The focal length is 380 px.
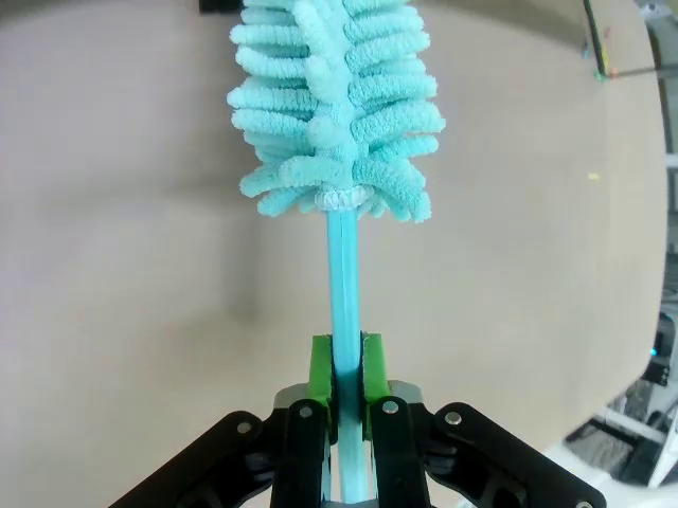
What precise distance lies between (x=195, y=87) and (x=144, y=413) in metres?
0.201

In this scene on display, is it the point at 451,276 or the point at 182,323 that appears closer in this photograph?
the point at 182,323

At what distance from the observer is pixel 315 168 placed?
0.385 ft

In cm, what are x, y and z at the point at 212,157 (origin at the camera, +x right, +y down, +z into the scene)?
(-7.2, -5.8, 20.5)

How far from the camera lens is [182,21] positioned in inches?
7.18

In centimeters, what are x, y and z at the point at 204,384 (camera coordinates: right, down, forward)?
(-8.4, 7.8, 22.3)

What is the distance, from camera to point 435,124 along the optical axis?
116 millimetres

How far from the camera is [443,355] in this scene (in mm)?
292

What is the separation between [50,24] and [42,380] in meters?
0.218

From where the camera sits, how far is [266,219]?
0.732ft

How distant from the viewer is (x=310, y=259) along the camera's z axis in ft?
0.780

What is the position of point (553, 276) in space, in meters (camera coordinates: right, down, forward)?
(0.207, 0.016, 0.333)

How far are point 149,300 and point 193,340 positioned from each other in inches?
1.41

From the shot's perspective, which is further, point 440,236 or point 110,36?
point 440,236

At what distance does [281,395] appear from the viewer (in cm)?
12.3

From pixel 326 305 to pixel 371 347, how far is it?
0.106m

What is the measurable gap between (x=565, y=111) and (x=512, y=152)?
9.8 centimetres

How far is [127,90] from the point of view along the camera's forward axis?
179 mm

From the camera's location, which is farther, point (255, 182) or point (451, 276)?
point (451, 276)

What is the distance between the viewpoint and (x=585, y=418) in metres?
0.415

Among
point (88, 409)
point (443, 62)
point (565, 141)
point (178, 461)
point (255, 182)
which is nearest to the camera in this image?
point (178, 461)

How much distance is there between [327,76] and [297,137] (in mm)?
23

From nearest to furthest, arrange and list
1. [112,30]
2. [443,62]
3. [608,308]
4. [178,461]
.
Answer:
[178,461] → [112,30] → [443,62] → [608,308]
